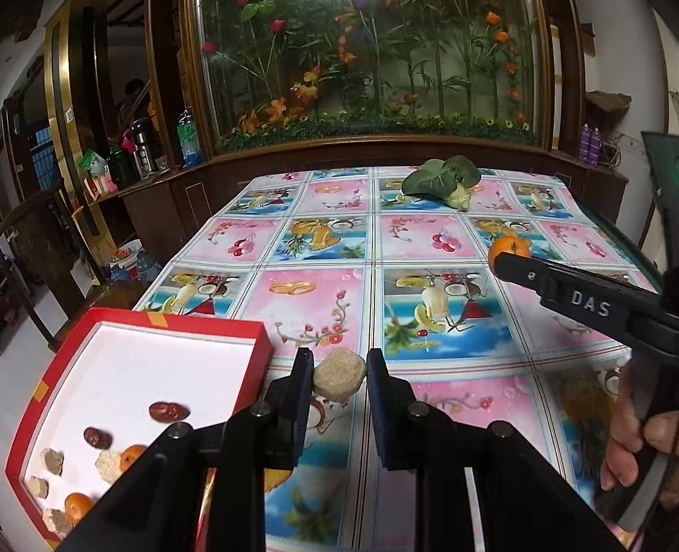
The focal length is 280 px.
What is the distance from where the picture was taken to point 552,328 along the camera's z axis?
0.22 metres

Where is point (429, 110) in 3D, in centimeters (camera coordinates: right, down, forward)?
(43.7, -80.5, 113.4)

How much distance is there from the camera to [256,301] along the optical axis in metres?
0.30

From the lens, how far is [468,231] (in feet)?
1.24

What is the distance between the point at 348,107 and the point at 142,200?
47.90 inches

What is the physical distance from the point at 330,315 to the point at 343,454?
13.8 cm

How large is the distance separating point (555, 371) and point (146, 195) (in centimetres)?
172.2

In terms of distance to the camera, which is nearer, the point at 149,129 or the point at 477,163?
the point at 477,163

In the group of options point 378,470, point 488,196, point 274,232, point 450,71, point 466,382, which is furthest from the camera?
point 450,71

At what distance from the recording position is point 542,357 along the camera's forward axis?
19.5cm

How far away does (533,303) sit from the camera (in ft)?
0.82

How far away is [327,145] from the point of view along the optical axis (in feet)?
3.91

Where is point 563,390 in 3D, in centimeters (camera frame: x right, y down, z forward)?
(19.0, 9.5, 16.4)

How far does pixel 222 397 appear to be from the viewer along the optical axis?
188 mm

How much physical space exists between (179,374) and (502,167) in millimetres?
1483

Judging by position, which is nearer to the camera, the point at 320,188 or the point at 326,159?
the point at 320,188

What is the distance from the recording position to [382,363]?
0.11m

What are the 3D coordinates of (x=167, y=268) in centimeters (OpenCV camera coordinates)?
(-25.2, -1.3, 35.3)

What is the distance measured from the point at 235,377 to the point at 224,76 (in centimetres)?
150.0

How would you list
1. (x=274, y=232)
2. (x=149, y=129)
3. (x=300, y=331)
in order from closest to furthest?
(x=300, y=331), (x=274, y=232), (x=149, y=129)

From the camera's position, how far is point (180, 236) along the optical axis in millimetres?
1383

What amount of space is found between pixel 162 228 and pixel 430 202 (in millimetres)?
1481

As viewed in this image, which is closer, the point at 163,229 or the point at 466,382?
the point at 466,382
